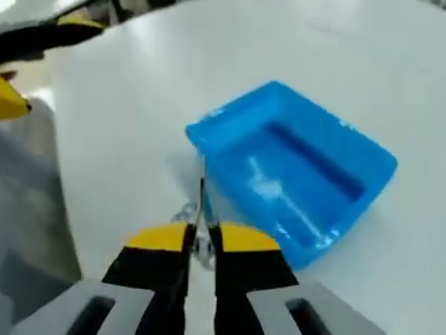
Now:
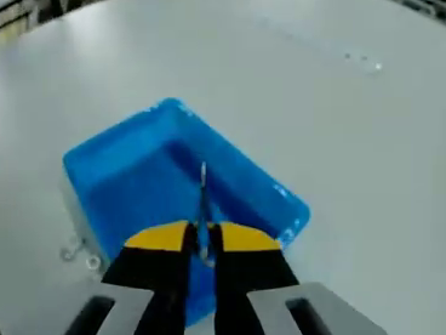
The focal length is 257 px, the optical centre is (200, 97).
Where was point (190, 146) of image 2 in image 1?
[290, 122]
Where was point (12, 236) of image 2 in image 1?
[117, 210]
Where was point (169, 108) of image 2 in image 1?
[273, 90]
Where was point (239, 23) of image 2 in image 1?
[305, 28]
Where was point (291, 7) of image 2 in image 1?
[347, 14]
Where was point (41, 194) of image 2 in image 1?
[148, 171]
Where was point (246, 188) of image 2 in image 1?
[343, 150]
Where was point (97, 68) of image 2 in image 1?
[183, 65]
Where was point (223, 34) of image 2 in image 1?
[293, 37]
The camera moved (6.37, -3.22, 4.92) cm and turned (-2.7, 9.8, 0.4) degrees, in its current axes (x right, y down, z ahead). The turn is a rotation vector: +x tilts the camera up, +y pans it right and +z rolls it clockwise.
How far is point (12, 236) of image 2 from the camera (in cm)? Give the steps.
Match in image 1: (117, 210)
Lens distortion: too large to triangulate
Estimated depth ~ 18.1 cm
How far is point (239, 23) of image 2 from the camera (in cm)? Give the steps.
Match in image 1: (305, 28)
Lens distortion: too large to triangulate
Estimated depth ~ 51.2 cm
